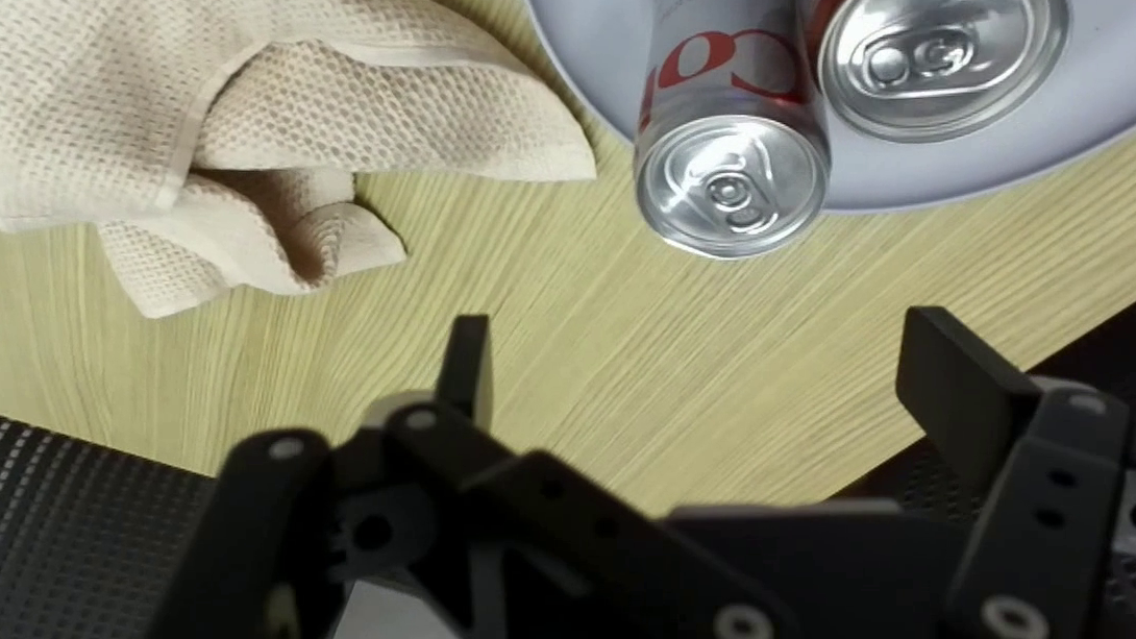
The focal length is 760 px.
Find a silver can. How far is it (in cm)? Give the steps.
Position in the image: (732, 108)
Endpoints: (642, 100), (812, 100)
Apparent span = 812 - 642 = 170 px
True span ≈ 4.8 cm
Depth = focal length · true span / apparent span = 760 · 4.8 / 170 = 21.5 cm
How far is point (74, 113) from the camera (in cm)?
29.1
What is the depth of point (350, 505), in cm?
10.4
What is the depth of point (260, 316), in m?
0.47
